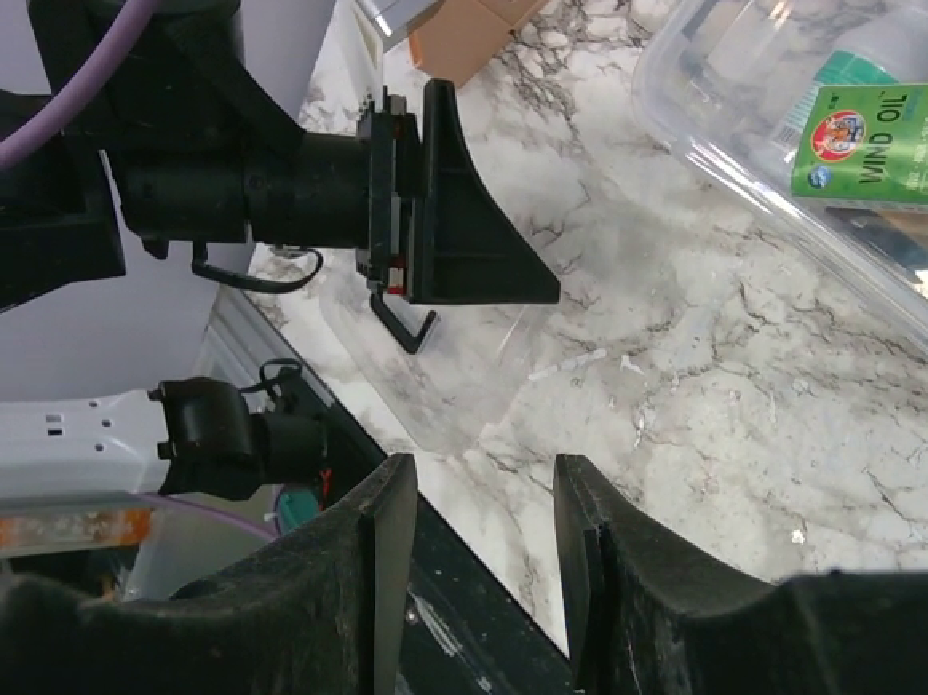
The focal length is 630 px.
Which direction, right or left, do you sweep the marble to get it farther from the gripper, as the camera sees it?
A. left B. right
B

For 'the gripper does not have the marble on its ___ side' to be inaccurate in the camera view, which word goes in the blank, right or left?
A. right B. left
A

